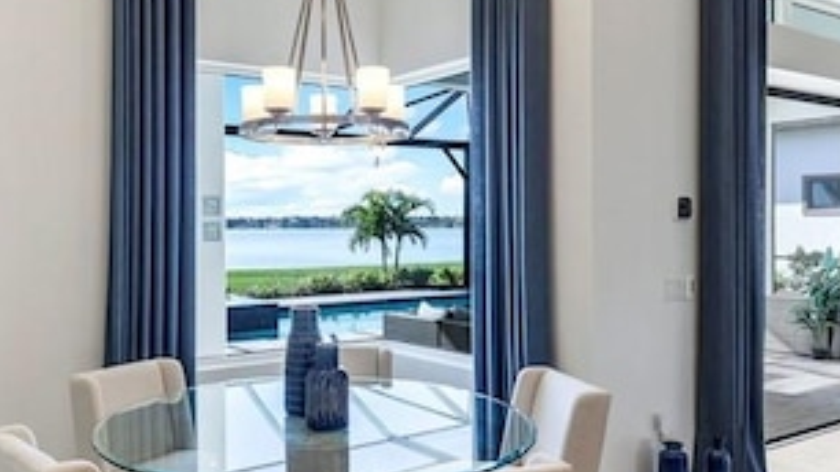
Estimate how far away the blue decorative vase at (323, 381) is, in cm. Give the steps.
Edges: (326, 341), (326, 433)
True size ~ 31.0 cm
Size in the image = 433 - 341 = 92 px
Focal length ~ 790 px
Distance from the camera = focal length * true size / size in the image = 790 * 31.0 / 92 = 266.2 cm
